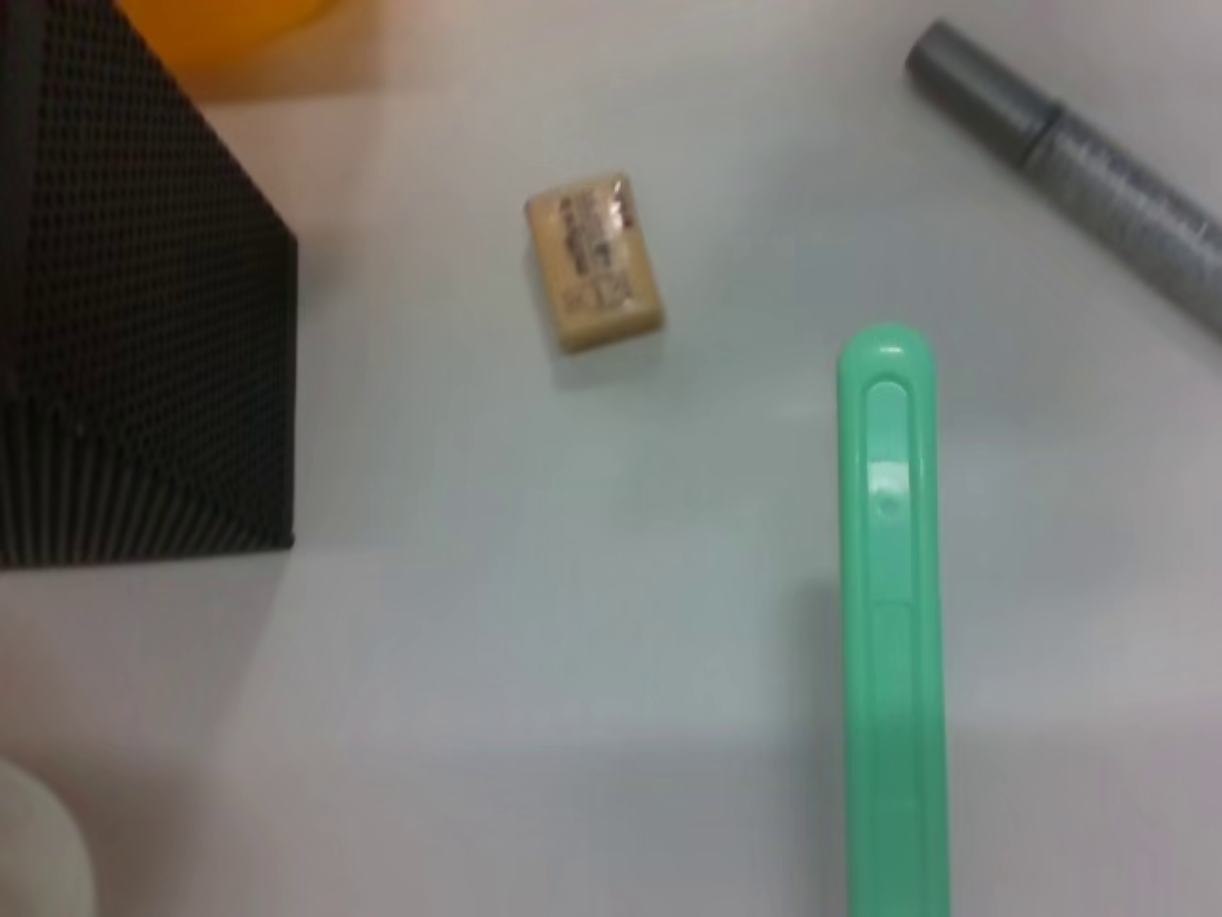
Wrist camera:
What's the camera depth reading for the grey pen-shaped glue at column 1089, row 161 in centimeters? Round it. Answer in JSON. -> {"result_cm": 23}
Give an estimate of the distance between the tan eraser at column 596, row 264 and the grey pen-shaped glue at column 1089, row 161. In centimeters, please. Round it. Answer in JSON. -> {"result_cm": 10}
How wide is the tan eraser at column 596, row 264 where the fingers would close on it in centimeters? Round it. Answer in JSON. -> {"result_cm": 2}
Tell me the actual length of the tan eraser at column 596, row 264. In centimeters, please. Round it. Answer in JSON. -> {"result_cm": 3}
